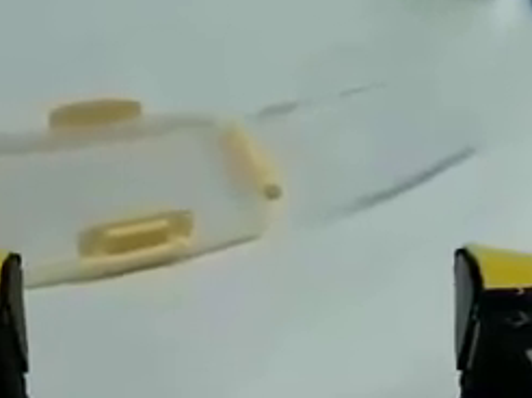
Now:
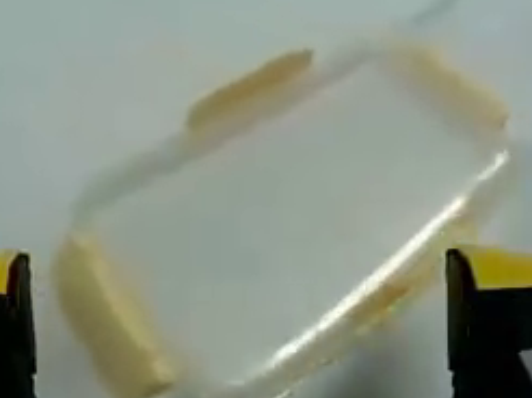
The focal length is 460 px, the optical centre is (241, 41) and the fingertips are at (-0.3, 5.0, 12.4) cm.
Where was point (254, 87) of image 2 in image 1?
[93, 117]
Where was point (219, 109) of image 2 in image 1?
[69, 124]
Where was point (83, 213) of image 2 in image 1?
out of view
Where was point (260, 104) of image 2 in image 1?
[98, 131]
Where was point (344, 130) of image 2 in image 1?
[149, 164]
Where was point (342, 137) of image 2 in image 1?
[144, 167]
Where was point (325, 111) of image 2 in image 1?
[143, 150]
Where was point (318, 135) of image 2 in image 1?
[130, 161]
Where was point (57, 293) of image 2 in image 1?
out of view
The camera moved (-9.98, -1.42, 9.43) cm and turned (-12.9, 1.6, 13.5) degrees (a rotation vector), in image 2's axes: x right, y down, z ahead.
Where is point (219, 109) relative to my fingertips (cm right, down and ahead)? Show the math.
Same point in image 1: (69, 124)
Lens distortion: too large to triangulate
Estimated depth ≈ 17.7 cm
Right of the camera = (x - centre x) · depth / focal length = (219 - 241) · 17.7 / 460 = -0.8 cm
Down from the camera = (y - centre y) · depth / focal length = (109 - 41) · 17.7 / 460 = 2.6 cm
Offset = (right, down, depth) - fingertips = (-0.8, 2.6, 17.7) - (-0.3, 5.0, 12.4) = (-0.5, -2.4, 5.3) cm
If I closed now, would that point be between the fingertips? no
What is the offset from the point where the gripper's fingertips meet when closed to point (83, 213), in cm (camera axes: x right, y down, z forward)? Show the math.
Same point in image 1: out of view, so can't triangulate
Estimated depth ≈ 16.7 cm
Right of the camera ≈ -6.3 cm
Down from the camera ≈ 6.8 cm
Offset = (right, down, depth) - fingertips = (-6.3, 6.8, 16.7) - (-0.3, 5.0, 12.4) = (-6.0, 1.8, 4.3) cm
If I closed now, would that point be between the fingertips? no
